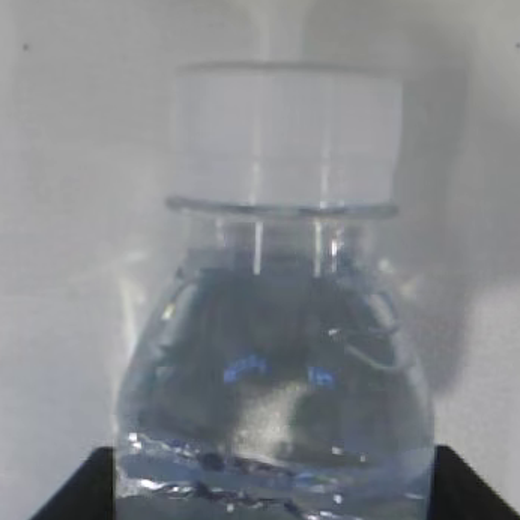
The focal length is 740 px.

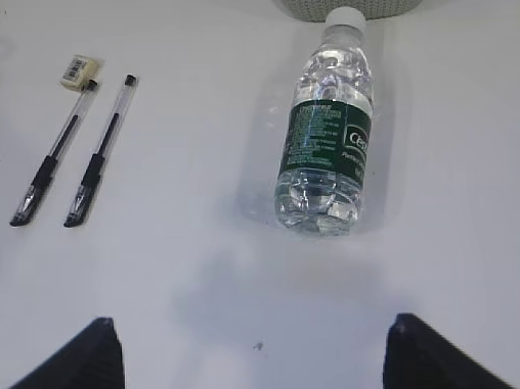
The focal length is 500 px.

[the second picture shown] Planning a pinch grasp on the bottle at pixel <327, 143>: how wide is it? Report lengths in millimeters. 58 millimetres
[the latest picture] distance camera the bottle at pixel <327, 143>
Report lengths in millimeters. 338 millimetres
